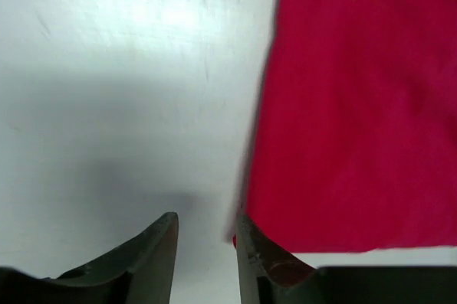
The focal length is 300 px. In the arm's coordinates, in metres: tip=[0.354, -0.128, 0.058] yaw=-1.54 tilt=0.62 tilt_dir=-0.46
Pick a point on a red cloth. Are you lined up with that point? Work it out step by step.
Red cloth: at (359, 168)
Spot straight below the gripper: (185, 189)
Offset right in the picture ~ 0.117 m
Offset up in the picture ~ 0.009 m
Picture right, in the arm's axes = (cos(yaw), sin(yaw)) = (cos(-1.54), sin(-1.54)) = (0.031, -1.000)
Picture up, in the arm's axes = (-sin(yaw), cos(yaw)) = (1.000, 0.031)
Move = offset right * picture right + offset up * picture up = 0.117 * (0.031, -1.000) + 0.009 * (1.000, 0.031) = (0.013, -0.117) m
Goal = tip + move = (0.354, -0.128) + (0.013, -0.117) = (0.367, -0.245) m
Distance to move = sqrt(0.013**2 + (-0.117)**2) = 0.118 m
Lined up (within 0.02 m)? 0.118 >= 0.02, so no
